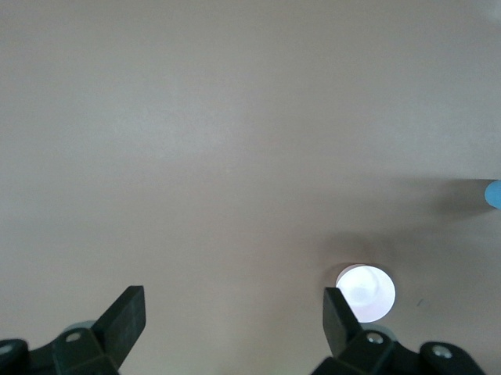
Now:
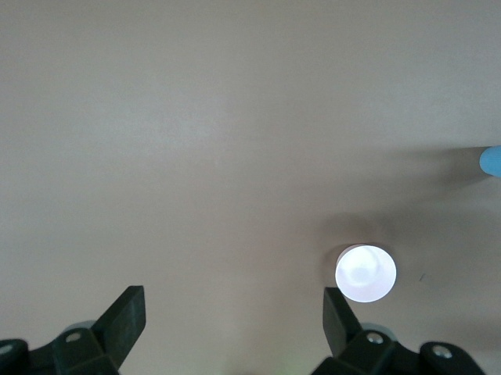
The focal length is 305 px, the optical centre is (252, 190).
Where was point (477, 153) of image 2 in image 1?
[483, 185]
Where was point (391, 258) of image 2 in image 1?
[391, 280]
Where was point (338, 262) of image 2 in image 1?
[338, 279]
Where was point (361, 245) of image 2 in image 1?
[362, 265]
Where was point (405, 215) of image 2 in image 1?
[408, 239]
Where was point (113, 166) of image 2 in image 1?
[125, 164]
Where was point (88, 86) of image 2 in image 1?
[109, 85]
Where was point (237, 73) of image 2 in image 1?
[256, 86]
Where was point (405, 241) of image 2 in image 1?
[405, 265]
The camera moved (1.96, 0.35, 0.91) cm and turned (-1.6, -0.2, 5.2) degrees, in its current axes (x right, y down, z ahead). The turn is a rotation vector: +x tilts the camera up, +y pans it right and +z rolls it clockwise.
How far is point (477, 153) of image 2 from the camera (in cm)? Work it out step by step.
In image 1: (483, 185)
Lens distortion: small
Corrected for the turn = (483, 185) rotated by (1.6, 0.2, -5.2) degrees = (483, 155)
Shift in x = 483 - 477 = 6 px, too small to triangulate
Depth by eye ≈ 59.3 cm
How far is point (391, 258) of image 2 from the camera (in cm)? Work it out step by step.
In image 1: (391, 280)
Lens distortion: small
Corrected for the turn = (391, 280) rotated by (1.6, 0.2, -5.2) degrees = (398, 258)
Shift in x = 398 - 391 = 7 px, too small to triangulate
Depth by eye ≈ 63.1 cm
